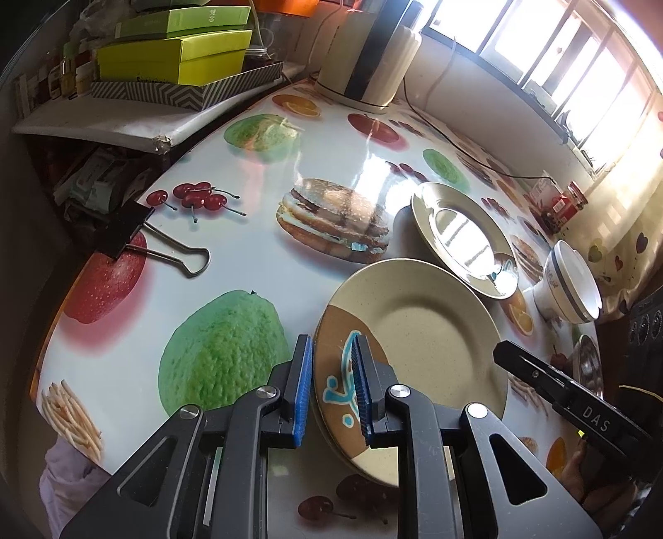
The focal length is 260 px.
Depth to the table at pixel (257, 290), please. Report lengths in cm. Leave out the unit. -> 15
Depth to the surface at (255, 106), please. Report lengths in cm. Leave out the unit. -> 27
Depth to the surface at (223, 482), please. Report lengths in cm. Leave out the unit. -> 4
Depth to the surface at (229, 365), please. Report lengths in cm. Leave out the unit. -> 12
